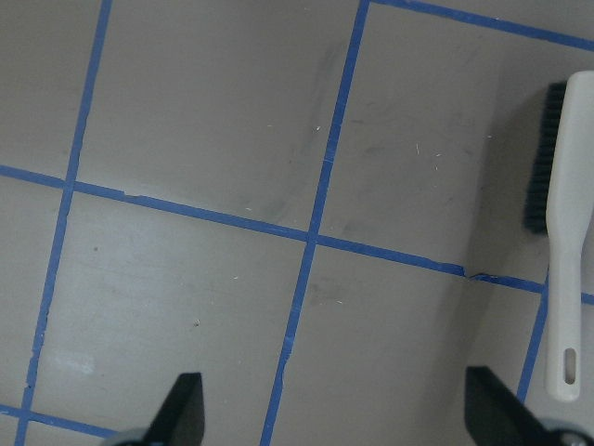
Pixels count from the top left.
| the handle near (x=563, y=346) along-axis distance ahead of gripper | 179 millimeters. |
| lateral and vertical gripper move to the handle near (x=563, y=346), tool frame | 198 millimeters to the right, then 58 millimeters down. |
